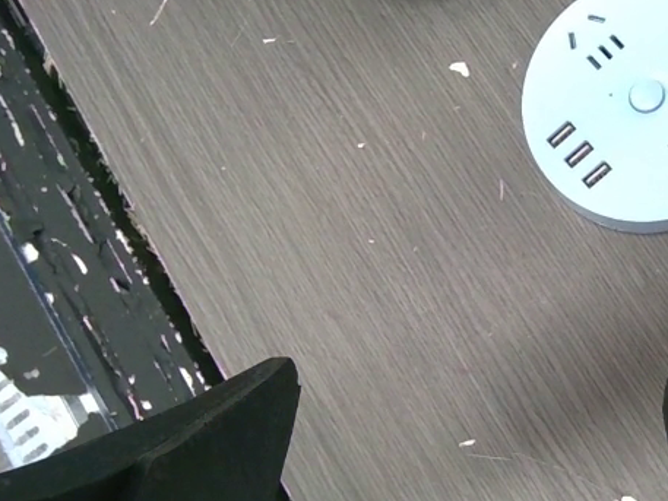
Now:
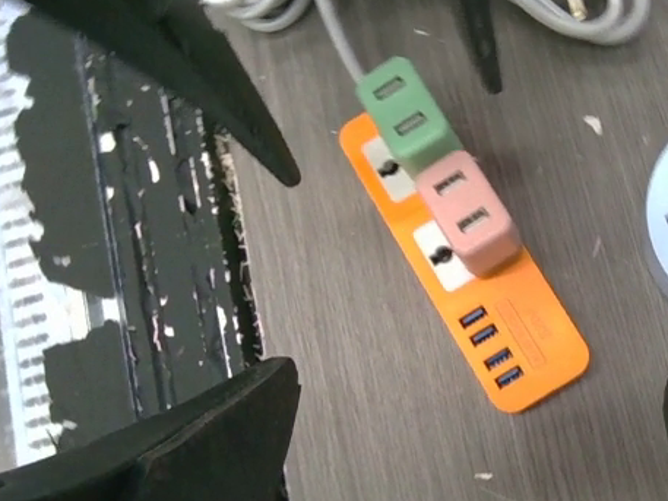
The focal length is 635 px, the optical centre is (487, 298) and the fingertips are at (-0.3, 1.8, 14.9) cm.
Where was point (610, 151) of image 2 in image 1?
[483, 89]
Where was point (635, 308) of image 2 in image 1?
[556, 236]
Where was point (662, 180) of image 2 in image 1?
[532, 102]
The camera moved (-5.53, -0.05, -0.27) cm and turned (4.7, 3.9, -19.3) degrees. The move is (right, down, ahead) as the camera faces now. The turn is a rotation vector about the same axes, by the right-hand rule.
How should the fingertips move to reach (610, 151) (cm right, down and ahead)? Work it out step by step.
Same point in image 1: (483, 89)
Lens distortion: small
Without the rotation = (483, 89) rotated by (-4.7, -3.9, 19.3) degrees = (500, 148)
Disparity in x = 500 - 610 = -110 px
Pixels from centre = 500 - 487 = 13 px
Depth = (focal length * move right - pixels from centre * move ahead) / disparity = (635 * (-5.53) - 13 * (-0.27)) / (-110) = (-3511.55 - (-3.51)) / (-110) = -3508.04 / (-110) = 31.9 cm
Right of the camera = (x - centre x) * depth / focal length = (610 - 487) * 31.9 / 635 = 6.2 cm
Down from the camera = (y - centre y) * depth / focal length = (151 - 298) * 31.9 / 635 = -7.4 cm
Offset = (right, down, depth) - fingertips = (6.2, -7.4, 31.9) - (-0.3, 1.8, 14.9) = (6.5, -9.2, 17.0) cm
Between the fingers? no
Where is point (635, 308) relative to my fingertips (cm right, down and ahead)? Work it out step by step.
Same point in image 1: (556, 236)
Lens distortion: small
Without the rotation = (556, 236) rotated by (-4.7, -3.9, 19.3) degrees = (521, 306)
Disparity in x = 521 - 635 = -114 px
Pixels from centre = 521 - 487 = 34 px
Depth = (focal length * move right - pixels from centre * move ahead) / disparity = (635 * (-5.53) - 34 * (-0.27)) / (-114) = (-3511.55 - (-9.18)) / (-114) = -3502.37 / (-114) = 30.7 cm
Right of the camera = (x - centre x) * depth / focal length = (635 - 487) * 30.7 / 635 = 7.2 cm
Down from the camera = (y - centre y) * depth / focal length = (308 - 298) * 30.7 / 635 = 0.5 cm
Offset = (right, down, depth) - fingertips = (7.2, 0.5, 30.7) - (-0.3, 1.8, 14.9) = (7.5, -1.3, 15.8) cm
Between the fingers? no
